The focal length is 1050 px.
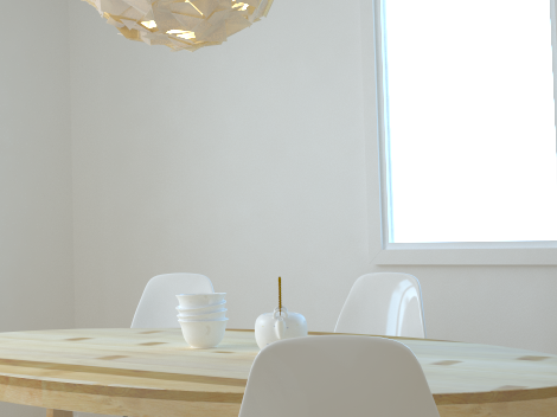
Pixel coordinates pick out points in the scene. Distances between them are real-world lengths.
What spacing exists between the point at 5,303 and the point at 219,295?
8.33 feet

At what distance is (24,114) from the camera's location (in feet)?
17.8

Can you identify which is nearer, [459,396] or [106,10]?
[459,396]

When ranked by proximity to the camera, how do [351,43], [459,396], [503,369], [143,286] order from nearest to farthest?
[459,396] < [503,369] < [351,43] < [143,286]

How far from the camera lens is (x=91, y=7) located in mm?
5596

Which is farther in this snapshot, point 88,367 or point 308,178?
point 308,178

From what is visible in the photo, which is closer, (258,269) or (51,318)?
(258,269)

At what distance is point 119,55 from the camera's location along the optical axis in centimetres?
548

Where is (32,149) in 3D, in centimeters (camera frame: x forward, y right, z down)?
(546, -130, -31)

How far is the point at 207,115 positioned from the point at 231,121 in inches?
6.0

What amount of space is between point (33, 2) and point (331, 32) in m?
1.76

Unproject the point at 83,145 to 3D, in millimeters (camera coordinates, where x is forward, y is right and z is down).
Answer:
(5637, -1058, -344)

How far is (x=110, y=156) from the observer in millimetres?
5516

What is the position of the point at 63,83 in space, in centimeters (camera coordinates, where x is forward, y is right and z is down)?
(566, -117, -68)

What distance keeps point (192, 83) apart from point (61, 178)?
980 millimetres

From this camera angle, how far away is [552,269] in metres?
4.13

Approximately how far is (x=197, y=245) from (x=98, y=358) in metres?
2.29

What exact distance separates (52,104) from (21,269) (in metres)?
0.91

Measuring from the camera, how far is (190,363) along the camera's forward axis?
276 centimetres

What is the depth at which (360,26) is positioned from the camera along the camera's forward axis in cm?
457

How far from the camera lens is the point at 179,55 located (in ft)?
17.2

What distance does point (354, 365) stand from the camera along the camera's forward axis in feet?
5.61

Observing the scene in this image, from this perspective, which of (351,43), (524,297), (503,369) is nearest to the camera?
(503,369)
